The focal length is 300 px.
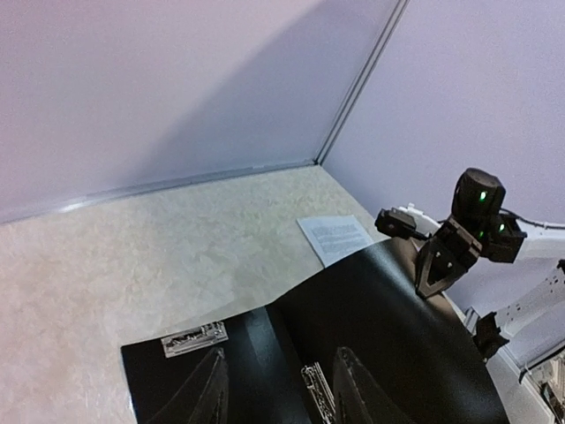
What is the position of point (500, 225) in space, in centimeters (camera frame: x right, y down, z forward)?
(34.6, 2.9, 38.6)

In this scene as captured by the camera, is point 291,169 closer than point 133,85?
No

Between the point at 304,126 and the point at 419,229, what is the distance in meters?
0.608

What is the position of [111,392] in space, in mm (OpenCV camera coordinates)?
(-240, 264, 326)

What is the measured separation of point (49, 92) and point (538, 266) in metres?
1.172

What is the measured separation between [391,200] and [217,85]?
25.02 inches

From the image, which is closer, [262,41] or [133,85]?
[133,85]

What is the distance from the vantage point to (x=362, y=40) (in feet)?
2.539

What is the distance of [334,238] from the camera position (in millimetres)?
766

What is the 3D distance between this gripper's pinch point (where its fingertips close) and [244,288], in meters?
0.482

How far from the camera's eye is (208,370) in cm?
7.6

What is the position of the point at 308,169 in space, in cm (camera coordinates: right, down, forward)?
(9.4, -12.6, 98.8)

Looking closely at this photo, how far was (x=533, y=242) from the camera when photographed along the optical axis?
368 millimetres

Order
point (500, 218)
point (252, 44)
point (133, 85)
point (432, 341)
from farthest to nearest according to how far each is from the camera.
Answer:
point (252, 44), point (133, 85), point (500, 218), point (432, 341)

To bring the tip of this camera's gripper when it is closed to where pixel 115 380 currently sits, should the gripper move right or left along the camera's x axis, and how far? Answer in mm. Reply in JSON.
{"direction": "left", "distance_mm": 241}

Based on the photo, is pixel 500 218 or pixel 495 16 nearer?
pixel 500 218

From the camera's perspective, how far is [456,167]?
741mm

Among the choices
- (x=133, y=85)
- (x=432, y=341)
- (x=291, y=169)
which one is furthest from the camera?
(x=291, y=169)

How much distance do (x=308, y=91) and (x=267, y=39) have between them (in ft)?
0.785

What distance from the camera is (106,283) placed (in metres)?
0.447

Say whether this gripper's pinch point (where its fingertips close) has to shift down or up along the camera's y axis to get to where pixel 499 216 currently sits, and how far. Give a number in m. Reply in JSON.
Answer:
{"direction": "up", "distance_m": 0.037}

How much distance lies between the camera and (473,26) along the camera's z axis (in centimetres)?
60.0

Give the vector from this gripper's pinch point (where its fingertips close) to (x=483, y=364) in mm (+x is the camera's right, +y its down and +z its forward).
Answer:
(227, 123, 159)

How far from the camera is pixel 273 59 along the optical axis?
0.648m

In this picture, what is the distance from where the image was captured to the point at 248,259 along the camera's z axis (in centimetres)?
61.6

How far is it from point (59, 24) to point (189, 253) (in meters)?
0.478

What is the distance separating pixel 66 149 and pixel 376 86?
34.31 inches
